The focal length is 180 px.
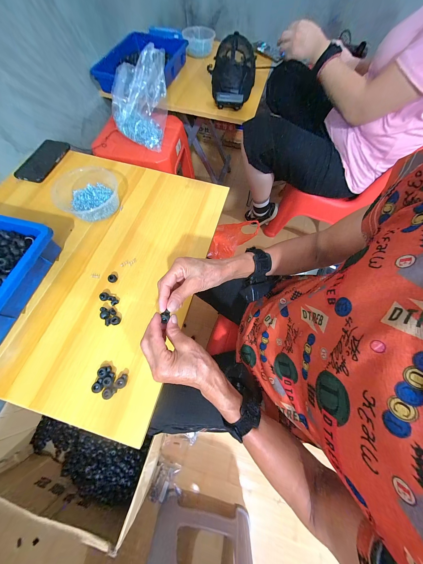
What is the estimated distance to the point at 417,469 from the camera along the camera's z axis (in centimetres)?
10.5

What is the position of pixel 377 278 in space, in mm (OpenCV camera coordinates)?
(143, -3, 155)

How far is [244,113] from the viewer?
578mm

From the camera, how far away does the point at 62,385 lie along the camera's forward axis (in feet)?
0.984

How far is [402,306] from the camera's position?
0.135 meters

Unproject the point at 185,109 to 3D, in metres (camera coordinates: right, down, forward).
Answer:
(-0.083, -0.557, 0.580)

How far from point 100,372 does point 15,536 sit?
2.622ft

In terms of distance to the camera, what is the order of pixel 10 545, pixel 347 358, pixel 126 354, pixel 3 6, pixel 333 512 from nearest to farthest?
1. pixel 347 358
2. pixel 333 512
3. pixel 126 354
4. pixel 3 6
5. pixel 10 545

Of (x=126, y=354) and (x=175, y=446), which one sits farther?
(x=175, y=446)

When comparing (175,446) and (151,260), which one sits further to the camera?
(175,446)

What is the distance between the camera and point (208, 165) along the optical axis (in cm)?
90.1

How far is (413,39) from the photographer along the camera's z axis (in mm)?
408

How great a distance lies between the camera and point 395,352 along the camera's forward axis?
0.426 ft

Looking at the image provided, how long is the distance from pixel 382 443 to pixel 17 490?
84.1cm

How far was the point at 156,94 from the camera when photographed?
0.500 metres

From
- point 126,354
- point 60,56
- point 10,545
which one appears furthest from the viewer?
point 10,545

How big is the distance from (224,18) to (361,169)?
844 mm

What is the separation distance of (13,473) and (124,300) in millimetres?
638

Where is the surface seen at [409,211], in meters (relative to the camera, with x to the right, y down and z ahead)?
(0.182, -0.065, 0.165)

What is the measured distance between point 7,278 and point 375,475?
20.56 inches

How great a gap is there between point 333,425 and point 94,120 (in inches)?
37.31

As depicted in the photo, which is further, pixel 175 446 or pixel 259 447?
pixel 175 446

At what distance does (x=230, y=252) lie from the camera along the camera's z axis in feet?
2.720
